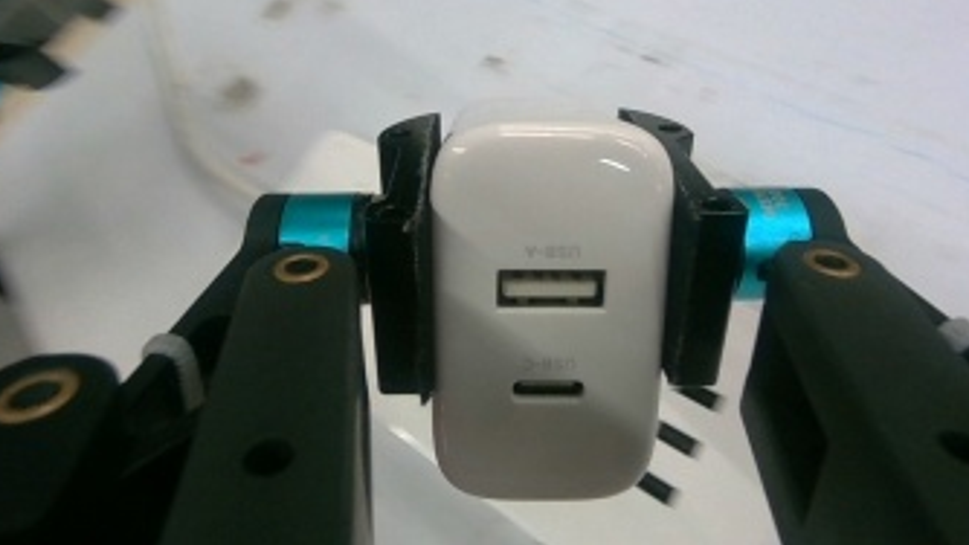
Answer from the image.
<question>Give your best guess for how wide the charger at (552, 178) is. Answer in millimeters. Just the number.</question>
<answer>32</answer>
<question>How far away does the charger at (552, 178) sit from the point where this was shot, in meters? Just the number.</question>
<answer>0.084</answer>
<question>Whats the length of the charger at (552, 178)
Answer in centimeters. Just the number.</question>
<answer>5.9</answer>
